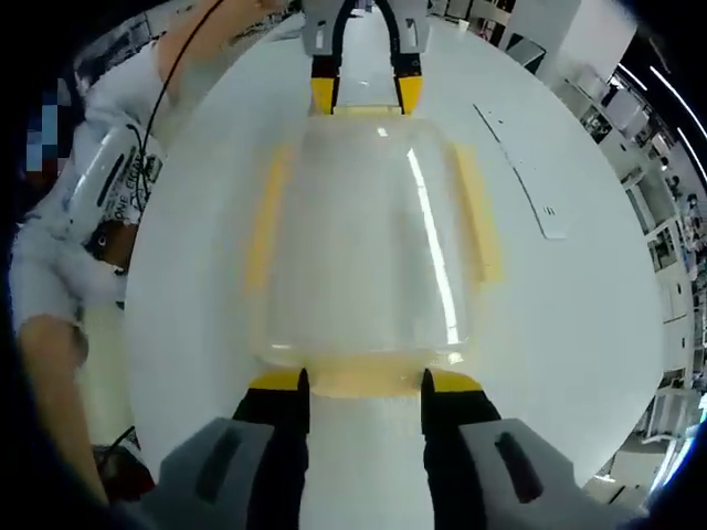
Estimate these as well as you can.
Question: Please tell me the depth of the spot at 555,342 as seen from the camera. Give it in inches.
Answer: That's 7.8 inches.

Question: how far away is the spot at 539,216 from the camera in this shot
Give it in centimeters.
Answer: Its depth is about 25.2 centimeters.

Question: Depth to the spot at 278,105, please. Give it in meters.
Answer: Looks like 0.300 meters.

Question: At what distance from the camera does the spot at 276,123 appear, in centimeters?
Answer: It's 28.1 centimeters away.

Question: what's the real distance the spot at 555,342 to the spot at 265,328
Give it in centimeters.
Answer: They're about 31.5 centimeters apart.

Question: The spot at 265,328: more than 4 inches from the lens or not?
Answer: Yes.

